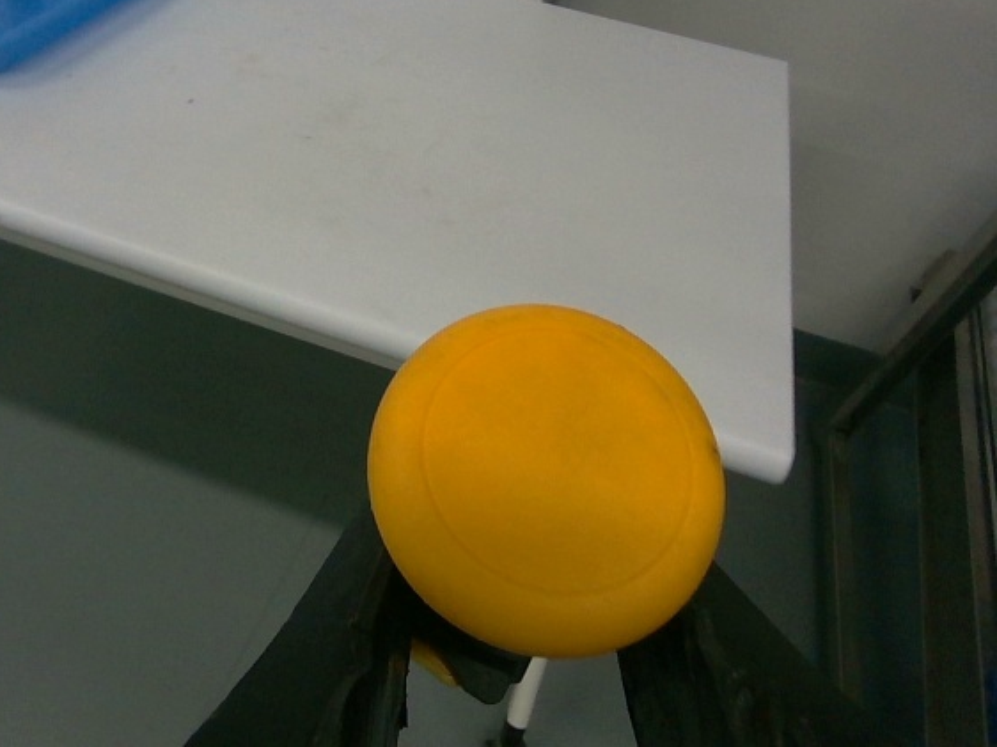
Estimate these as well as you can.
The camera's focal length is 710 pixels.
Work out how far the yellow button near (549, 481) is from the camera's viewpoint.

About 7.0 cm

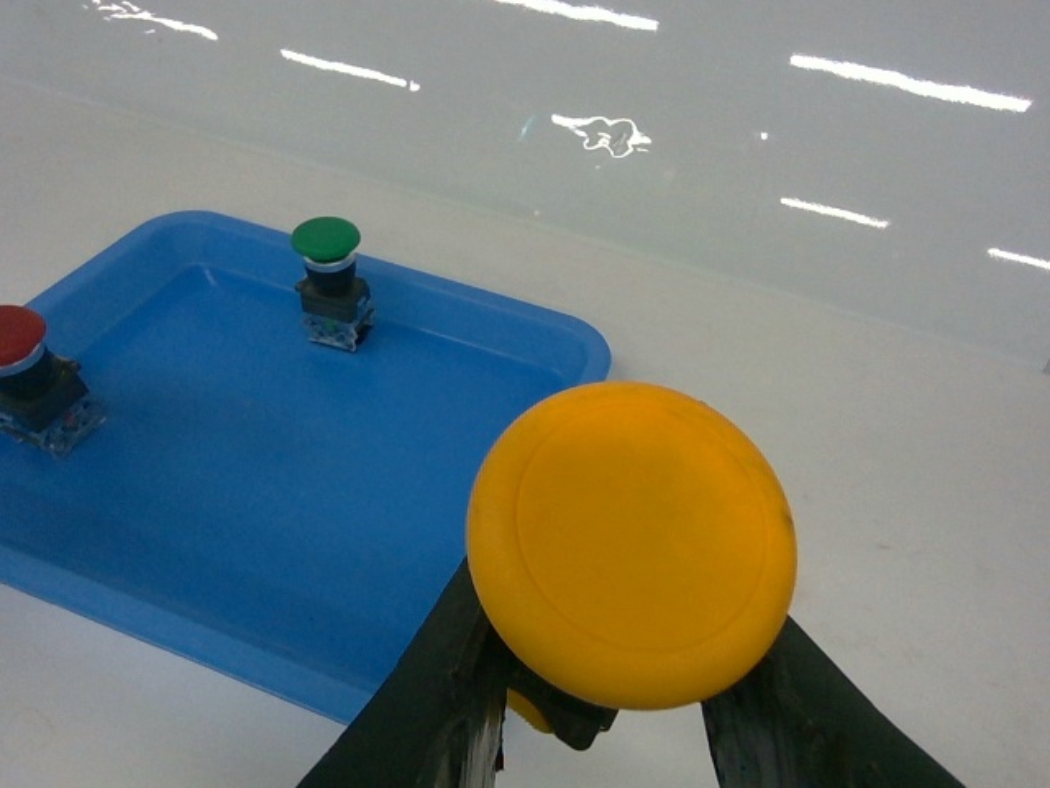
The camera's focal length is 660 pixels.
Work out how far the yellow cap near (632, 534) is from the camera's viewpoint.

About 7.1 cm

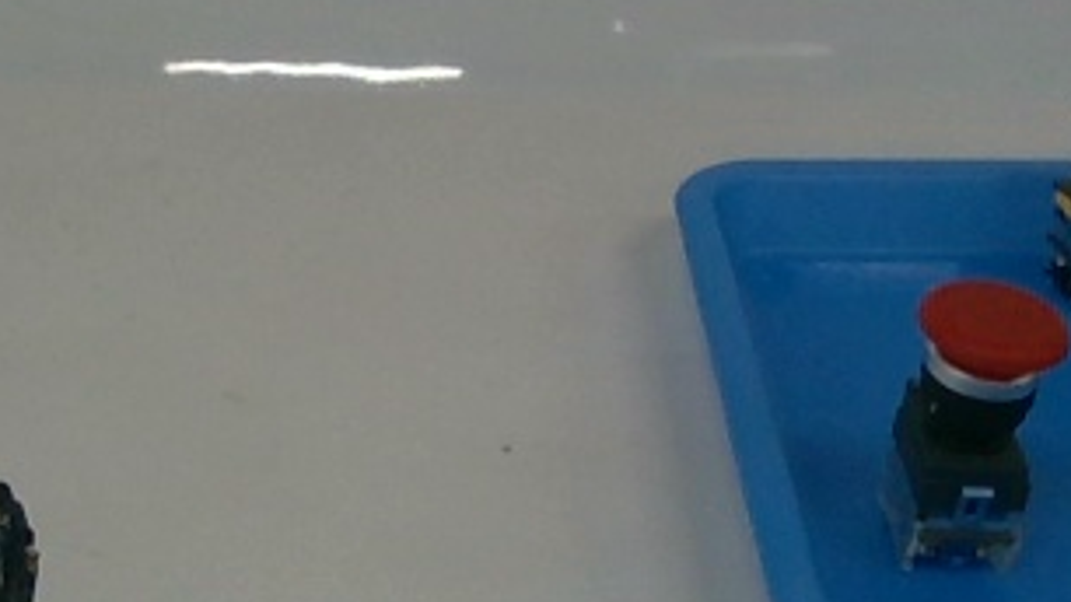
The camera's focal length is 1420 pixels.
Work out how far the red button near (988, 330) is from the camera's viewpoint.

About 35.9 cm

